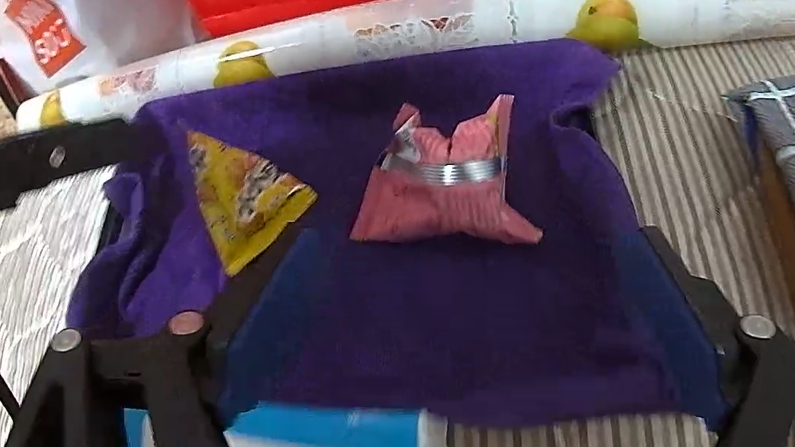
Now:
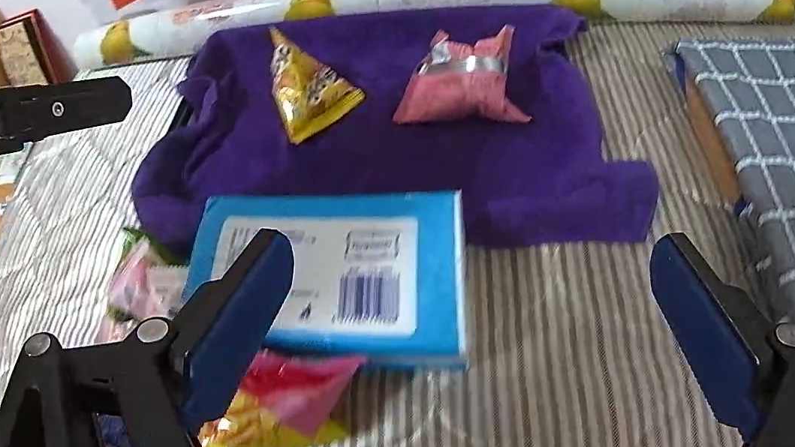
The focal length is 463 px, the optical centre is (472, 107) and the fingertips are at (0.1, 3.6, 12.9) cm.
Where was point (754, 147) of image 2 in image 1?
out of view
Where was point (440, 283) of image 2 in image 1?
out of view
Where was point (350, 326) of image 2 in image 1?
out of view
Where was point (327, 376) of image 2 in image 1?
out of view
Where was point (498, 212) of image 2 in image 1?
[498, 398]
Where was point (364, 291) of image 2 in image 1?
out of view
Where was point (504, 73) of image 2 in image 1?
[500, 174]
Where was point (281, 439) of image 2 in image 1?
out of view
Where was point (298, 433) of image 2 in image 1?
out of view
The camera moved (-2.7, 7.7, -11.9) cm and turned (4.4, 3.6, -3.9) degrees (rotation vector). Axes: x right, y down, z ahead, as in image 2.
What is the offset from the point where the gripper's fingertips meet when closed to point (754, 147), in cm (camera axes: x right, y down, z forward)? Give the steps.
Match in image 1: out of view, so can't triangulate
Estimated depth ≈ 28.4 cm
Right of the camera ≈ 20.0 cm
Down from the camera ≈ 2.9 cm
Offset = (right, down, depth) - fingertips = (20.0, 2.9, 28.4) - (0.1, 3.6, 12.9) = (19.9, -0.7, 15.5) cm
Between the fingers? no
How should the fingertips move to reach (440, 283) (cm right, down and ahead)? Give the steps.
Match in image 1: out of view, so can't triangulate
Estimated depth ≈ 21.2 cm
Right of the camera ≈ -1.6 cm
Down from the camera ≈ 8.5 cm
Offset = (right, down, depth) - fingertips = (-1.6, 8.5, 21.2) - (0.1, 3.6, 12.9) = (-1.7, 4.9, 8.3) cm
Between the fingers? no
